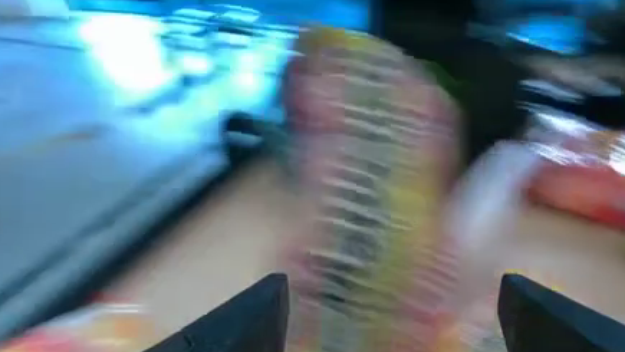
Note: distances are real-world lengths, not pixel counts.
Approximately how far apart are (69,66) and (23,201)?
1.83 m

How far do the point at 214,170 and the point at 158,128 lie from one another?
233.0 cm

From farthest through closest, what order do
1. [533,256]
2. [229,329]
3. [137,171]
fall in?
[137,171], [533,256], [229,329]

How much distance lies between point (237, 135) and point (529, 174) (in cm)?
31.2

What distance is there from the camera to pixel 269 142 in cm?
46.0

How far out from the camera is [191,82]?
324.2 cm

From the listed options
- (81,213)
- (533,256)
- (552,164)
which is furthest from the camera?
(81,213)

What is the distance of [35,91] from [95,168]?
1.37 m

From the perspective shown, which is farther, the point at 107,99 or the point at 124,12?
the point at 124,12

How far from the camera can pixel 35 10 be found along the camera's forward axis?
4.13 metres

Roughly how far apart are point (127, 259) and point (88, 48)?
13.371 feet

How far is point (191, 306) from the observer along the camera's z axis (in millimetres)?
359

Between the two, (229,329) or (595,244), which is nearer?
(229,329)

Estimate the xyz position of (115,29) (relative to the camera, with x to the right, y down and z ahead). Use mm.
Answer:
(-1572, -1171, 3954)

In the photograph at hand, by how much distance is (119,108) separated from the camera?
2995 mm

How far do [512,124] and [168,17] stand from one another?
3304mm

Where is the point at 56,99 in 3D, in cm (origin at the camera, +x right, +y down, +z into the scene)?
(-165.6, -48.9, 319.4)

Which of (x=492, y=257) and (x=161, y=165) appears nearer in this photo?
(x=492, y=257)

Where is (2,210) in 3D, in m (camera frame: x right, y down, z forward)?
(-1.375, 0.158, 2.161)

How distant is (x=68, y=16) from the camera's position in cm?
406.9

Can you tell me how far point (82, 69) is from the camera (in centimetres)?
360.5

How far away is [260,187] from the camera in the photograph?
0.49 metres

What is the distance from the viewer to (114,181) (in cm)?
226.4
